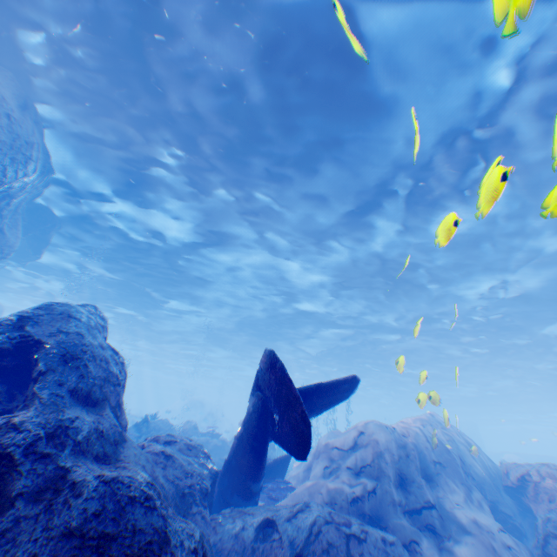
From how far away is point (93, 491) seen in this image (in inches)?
118

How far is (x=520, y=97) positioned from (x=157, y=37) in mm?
11168

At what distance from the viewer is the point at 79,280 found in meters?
24.4

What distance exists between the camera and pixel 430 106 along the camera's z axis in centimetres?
901

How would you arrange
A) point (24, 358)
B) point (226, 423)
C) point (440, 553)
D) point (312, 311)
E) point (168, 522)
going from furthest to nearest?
point (226, 423) → point (312, 311) → point (440, 553) → point (24, 358) → point (168, 522)

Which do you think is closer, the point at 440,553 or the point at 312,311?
the point at 440,553

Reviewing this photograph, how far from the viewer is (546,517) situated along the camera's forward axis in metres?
7.98

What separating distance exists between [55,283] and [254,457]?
2810cm

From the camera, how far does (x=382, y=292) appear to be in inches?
755

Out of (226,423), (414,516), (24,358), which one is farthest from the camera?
(226,423)

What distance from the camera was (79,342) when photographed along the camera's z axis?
5.12 metres

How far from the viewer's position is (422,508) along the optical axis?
25.8 feet

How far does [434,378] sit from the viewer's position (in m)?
34.8

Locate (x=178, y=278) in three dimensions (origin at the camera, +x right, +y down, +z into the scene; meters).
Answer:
(-7.71, 0.03, 21.55)

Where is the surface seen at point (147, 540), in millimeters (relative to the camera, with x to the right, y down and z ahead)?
(-1328, 2652, 2824)

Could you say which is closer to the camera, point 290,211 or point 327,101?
point 327,101

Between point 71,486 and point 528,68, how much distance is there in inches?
523

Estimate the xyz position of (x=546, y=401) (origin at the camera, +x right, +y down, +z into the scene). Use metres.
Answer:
(35.46, 16.32, 36.91)

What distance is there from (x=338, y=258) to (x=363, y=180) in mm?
5694

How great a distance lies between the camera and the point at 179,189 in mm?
13570

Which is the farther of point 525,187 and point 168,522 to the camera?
point 525,187

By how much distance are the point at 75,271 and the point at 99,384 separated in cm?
2257

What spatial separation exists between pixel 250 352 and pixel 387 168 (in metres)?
30.1
